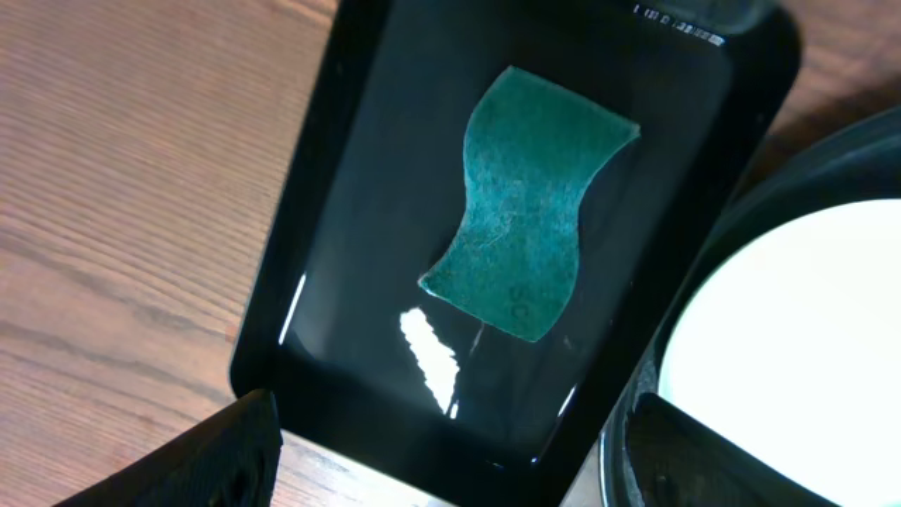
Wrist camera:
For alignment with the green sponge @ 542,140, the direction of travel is right.
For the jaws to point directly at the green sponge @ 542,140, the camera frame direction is up.
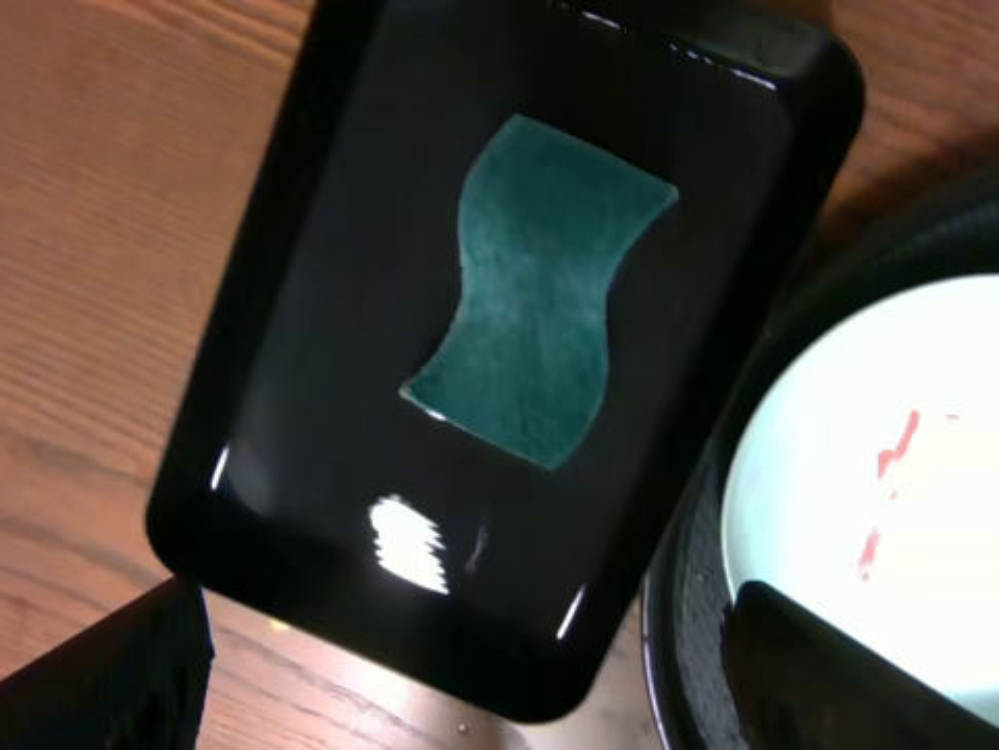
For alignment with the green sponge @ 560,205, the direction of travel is right.
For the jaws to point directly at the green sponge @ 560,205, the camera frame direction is up.
